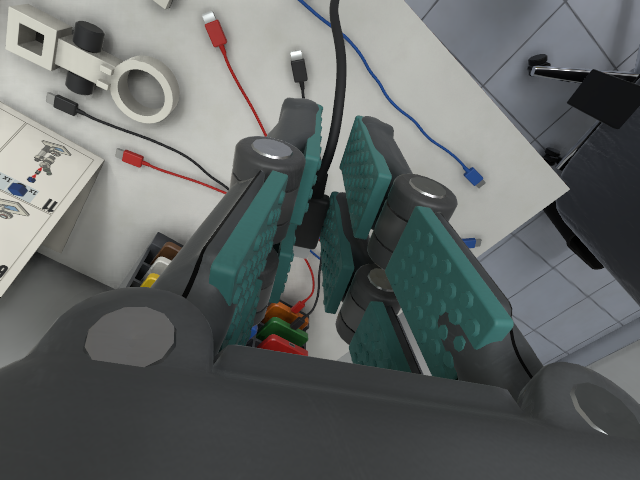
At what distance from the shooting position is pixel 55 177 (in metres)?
0.457

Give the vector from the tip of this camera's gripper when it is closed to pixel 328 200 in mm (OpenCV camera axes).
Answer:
(3, -1, 15)

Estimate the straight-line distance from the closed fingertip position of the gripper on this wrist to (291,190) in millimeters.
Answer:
43

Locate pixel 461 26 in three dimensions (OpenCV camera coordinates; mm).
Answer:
(402, -607, 1081)

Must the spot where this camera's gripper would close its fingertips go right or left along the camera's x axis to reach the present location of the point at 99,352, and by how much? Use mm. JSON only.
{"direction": "left", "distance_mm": 21}

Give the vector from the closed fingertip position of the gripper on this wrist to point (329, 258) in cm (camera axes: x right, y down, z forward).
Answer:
(0.3, 2.1, -0.2)

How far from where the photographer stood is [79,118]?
1.530 ft

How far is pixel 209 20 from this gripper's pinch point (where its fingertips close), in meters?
0.370

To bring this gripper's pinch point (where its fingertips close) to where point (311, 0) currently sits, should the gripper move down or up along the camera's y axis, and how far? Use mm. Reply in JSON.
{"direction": "up", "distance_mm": 238}

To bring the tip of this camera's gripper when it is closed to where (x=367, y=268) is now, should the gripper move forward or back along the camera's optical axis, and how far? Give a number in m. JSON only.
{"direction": "back", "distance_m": 0.019}

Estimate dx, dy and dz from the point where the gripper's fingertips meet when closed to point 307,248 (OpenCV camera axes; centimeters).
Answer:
(-0.5, 1.8, 2.6)

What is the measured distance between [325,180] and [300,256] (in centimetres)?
3.7

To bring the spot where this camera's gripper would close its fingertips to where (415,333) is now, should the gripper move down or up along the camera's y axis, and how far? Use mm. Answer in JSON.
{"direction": "down", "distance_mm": 34}

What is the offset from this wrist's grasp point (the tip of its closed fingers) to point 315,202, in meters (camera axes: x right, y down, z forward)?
(-0.002, 0.000, 0.014)

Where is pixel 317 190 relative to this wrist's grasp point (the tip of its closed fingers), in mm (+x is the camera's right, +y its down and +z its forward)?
(-1, -4, 11)

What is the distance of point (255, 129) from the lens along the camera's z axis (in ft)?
1.573

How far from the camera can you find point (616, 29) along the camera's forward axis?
1095 millimetres

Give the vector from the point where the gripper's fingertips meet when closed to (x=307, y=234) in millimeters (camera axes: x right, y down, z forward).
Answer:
(-5, 12, 22)

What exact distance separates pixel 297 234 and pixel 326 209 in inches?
0.63
